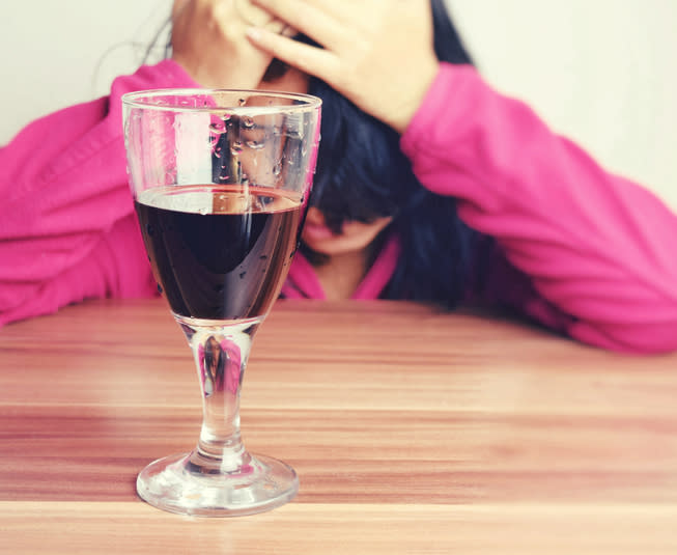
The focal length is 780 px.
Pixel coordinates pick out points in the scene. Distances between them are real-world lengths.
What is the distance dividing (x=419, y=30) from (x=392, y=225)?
1.05 ft

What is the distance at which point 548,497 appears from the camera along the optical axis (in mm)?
470

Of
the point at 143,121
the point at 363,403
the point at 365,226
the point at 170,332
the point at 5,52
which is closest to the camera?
the point at 143,121

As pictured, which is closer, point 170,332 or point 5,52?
point 170,332

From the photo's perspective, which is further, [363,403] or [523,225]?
[523,225]

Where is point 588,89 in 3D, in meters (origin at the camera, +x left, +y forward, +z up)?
(-0.54, 1.67, 0.40)

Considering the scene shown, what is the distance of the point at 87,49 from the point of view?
1488 mm

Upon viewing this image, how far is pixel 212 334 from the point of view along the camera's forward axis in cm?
45

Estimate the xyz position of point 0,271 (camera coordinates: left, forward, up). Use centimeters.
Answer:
(37, 86, 1)

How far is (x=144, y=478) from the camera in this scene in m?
0.46

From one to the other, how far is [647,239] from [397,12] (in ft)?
1.44

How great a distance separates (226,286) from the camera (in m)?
0.43

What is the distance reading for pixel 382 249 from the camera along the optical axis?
1285 mm

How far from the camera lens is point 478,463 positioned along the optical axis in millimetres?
508

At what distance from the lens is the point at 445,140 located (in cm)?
95

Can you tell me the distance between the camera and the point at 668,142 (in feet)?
5.68

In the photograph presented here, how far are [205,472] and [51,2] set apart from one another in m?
1.28

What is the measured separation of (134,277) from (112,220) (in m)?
0.20

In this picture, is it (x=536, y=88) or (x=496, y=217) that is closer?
(x=496, y=217)

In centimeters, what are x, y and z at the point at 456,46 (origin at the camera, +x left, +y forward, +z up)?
(-19, 122, 36)

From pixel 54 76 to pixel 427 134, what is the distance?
867mm

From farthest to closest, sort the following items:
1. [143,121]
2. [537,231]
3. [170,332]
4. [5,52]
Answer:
1. [5,52]
2. [537,231]
3. [170,332]
4. [143,121]

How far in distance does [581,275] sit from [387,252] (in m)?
0.41
